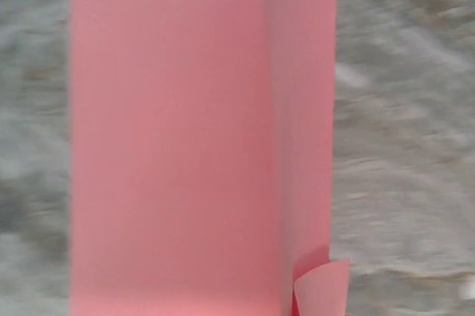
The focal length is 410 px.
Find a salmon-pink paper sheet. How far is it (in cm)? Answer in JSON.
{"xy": [202, 71], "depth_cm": 29.6}
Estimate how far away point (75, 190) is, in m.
0.298
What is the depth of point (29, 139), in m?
0.307
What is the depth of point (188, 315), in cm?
28.4
